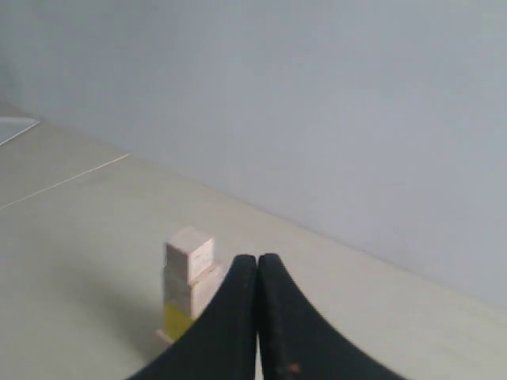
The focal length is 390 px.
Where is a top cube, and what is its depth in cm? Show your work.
Location: (188, 251)
Opposite edges: (170, 268), (210, 236)
Apparent size = √((210 − 170)² + (268 − 236)²) = 51 px
Real size ≈ 6.0 cm
Distance from the camera = focal length × real size / apparent size = 390 × 6.0 / 51 = 45.9 cm
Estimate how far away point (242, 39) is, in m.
0.730
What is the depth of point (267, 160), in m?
0.823
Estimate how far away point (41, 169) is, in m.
1.020
